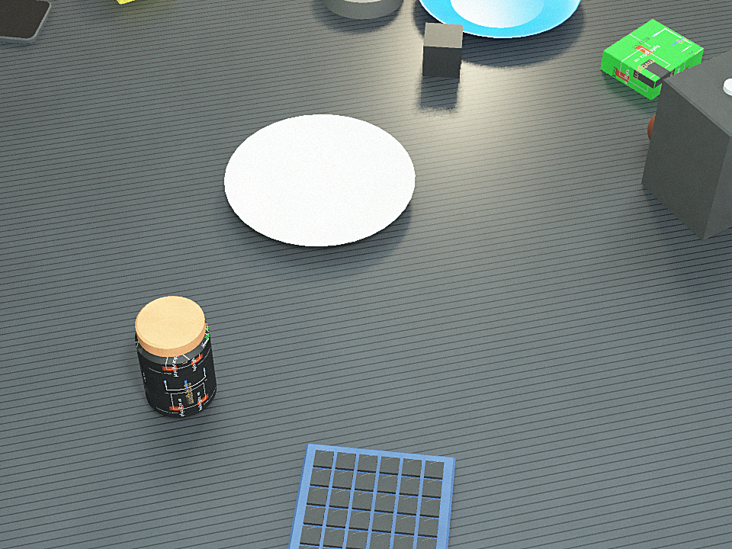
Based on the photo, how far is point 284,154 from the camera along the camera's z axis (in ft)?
4.689

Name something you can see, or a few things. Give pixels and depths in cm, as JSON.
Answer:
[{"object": "cube", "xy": [442, 50], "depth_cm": 149.7}, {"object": "box", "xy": [650, 58], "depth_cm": 150.4}]

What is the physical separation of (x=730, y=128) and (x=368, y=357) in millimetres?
398

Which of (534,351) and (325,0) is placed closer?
(534,351)

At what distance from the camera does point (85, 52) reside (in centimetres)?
155.5

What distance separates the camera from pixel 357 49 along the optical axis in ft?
5.113

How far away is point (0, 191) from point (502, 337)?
54.5cm

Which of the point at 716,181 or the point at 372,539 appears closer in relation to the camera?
the point at 372,539

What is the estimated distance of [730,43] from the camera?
156.6 centimetres

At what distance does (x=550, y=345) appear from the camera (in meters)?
1.261

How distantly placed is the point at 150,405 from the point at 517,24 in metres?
0.672

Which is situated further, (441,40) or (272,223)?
(441,40)

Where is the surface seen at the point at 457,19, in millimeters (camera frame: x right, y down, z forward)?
(108, -300, 1583)

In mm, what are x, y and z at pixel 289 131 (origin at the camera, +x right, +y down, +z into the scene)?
(-82, -153, 1443)

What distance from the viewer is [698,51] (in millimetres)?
1512

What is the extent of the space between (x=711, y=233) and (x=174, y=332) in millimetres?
557

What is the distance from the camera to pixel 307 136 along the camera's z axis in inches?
56.77

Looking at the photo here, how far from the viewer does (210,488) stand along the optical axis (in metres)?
1.154
